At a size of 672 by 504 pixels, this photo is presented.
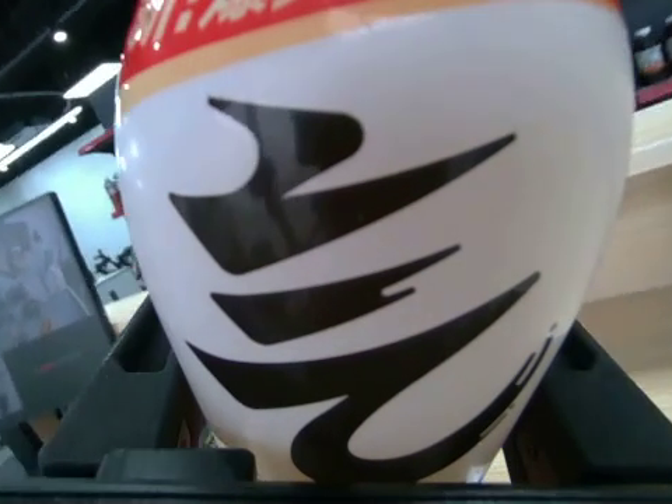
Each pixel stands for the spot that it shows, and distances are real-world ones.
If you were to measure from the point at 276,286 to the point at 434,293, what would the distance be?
0.75 inches

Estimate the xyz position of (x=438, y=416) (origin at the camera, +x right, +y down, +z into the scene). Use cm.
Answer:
(1.5, 2.4, 6.6)

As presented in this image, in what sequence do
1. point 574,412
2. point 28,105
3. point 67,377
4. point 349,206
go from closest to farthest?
1. point 349,206
2. point 574,412
3. point 67,377
4. point 28,105

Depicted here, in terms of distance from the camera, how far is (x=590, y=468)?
65mm

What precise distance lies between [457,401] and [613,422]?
0.083 feet

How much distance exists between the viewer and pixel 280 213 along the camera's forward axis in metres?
0.052

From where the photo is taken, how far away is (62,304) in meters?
0.614

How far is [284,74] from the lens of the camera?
0.156 feet

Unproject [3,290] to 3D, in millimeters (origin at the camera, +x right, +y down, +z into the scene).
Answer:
(-473, 55, 618)

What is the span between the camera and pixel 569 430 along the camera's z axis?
0.070m

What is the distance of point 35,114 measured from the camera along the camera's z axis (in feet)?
11.512

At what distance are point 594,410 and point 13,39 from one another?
12.045 ft

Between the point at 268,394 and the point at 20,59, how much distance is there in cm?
375.5

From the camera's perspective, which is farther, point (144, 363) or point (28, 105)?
point (28, 105)

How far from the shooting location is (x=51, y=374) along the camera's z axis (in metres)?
0.616

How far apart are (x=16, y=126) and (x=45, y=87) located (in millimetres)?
477

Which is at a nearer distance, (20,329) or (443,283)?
(443,283)

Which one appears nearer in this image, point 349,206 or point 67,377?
point 349,206

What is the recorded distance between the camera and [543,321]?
0.210ft

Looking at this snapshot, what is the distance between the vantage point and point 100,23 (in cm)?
309.2

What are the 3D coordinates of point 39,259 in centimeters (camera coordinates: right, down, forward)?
(-41.6, 1.1, 61.5)

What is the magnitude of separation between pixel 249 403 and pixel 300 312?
0.81 inches

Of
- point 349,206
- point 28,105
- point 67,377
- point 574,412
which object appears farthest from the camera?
point 28,105
